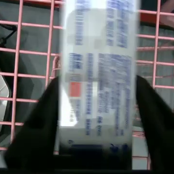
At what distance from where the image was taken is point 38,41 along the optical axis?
0.755m

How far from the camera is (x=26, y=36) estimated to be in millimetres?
756

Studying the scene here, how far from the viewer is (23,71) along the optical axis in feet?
2.518

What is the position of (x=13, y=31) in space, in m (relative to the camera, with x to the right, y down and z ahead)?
(-0.344, -0.261, 0.727)

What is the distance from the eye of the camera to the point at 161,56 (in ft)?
2.489

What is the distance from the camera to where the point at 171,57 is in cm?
75.3

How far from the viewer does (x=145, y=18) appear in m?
0.671

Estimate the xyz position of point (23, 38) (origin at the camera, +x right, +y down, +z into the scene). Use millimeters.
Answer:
(-310, -235, 762)

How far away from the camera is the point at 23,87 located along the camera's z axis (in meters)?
0.734

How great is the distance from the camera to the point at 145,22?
2.247 feet

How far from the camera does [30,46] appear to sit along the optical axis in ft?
2.486

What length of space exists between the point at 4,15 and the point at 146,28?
678 millimetres

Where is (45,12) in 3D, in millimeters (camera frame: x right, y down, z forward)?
(-199, -354, 747)
